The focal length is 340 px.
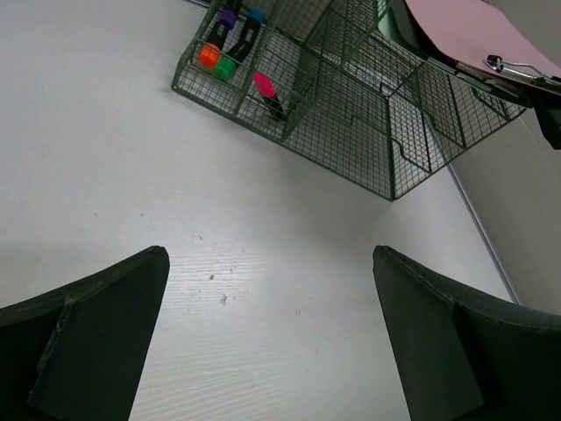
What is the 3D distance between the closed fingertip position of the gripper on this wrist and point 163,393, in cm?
22.1

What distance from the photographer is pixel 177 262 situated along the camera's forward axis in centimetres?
35.5

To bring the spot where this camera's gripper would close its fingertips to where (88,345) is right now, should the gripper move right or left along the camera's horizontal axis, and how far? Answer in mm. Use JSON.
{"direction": "left", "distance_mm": 45}

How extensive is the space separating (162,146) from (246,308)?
21.8 centimetres

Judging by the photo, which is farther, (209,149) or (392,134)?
(392,134)

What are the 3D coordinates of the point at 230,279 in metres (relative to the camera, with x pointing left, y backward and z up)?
(0.058, -0.375, -0.070)

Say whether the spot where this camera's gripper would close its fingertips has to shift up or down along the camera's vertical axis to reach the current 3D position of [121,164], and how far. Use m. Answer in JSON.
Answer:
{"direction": "up", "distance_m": 0.073}

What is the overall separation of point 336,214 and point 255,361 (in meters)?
0.244

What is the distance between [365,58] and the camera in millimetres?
765

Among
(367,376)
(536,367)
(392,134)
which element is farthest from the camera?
(392,134)

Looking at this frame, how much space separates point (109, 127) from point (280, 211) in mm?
229

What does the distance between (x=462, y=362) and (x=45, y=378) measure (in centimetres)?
9.2

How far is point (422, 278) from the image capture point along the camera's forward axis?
10.2cm

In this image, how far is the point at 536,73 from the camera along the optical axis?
1.184 ft

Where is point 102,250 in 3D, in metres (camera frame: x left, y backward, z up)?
(0.172, -0.325, -0.033)

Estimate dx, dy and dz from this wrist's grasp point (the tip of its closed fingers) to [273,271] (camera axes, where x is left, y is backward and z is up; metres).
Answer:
(0.006, -0.257, -0.050)

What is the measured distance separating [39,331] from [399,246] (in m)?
0.533

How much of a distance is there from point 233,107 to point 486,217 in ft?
1.936

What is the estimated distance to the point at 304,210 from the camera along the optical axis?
0.479 m

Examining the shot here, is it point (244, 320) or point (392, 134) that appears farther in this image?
point (392, 134)

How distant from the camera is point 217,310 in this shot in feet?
1.154

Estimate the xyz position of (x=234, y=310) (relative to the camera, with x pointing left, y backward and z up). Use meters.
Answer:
(0.051, -0.361, -0.099)

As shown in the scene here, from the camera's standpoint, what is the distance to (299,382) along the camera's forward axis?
357mm

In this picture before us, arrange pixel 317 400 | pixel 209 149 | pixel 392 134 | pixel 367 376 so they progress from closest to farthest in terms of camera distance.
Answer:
1. pixel 317 400
2. pixel 367 376
3. pixel 209 149
4. pixel 392 134

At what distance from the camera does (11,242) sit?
0.958ft

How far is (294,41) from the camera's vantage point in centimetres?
68.0

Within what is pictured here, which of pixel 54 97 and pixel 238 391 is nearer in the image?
pixel 238 391
